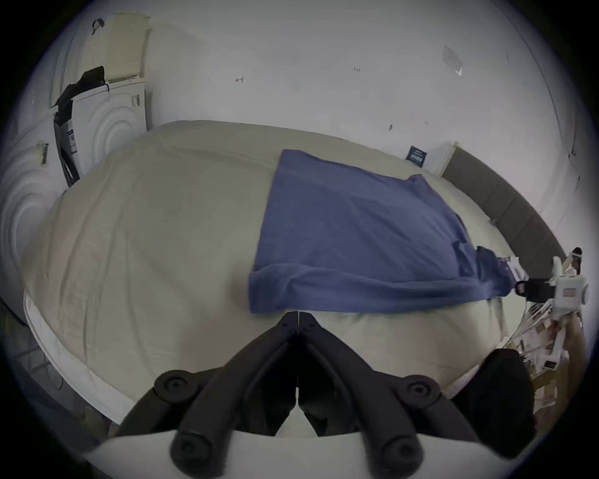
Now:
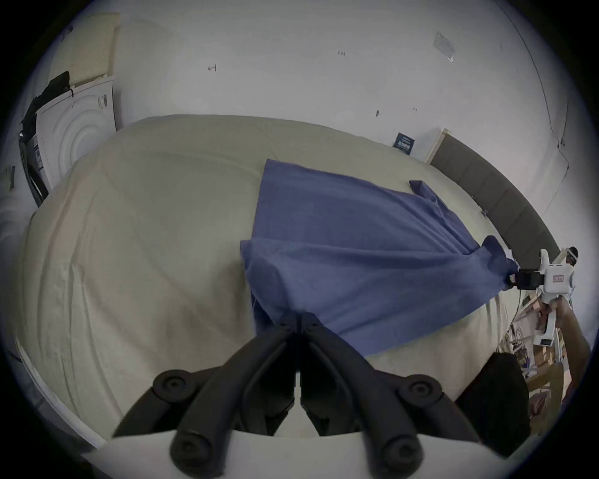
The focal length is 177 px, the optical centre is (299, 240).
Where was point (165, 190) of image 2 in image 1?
[205, 178]
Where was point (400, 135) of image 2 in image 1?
[412, 148]
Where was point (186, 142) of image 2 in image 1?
[219, 145]
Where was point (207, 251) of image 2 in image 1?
[243, 221]
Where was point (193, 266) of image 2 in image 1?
[231, 230]
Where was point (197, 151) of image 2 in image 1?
[229, 152]
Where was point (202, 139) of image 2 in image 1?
[233, 143]
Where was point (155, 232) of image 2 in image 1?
[199, 206]
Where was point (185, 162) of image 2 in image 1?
[220, 159]
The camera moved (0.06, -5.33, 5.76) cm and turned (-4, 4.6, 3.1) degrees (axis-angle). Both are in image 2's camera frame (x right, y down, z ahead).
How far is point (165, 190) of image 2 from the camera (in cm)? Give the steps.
In image 1: (205, 178)
Lens distortion: too large to triangulate
Depth ~ 23.5 cm
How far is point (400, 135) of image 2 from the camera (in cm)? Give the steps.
In image 1: (412, 148)
Lens distortion: too large to triangulate
Depth ~ 96.3 cm
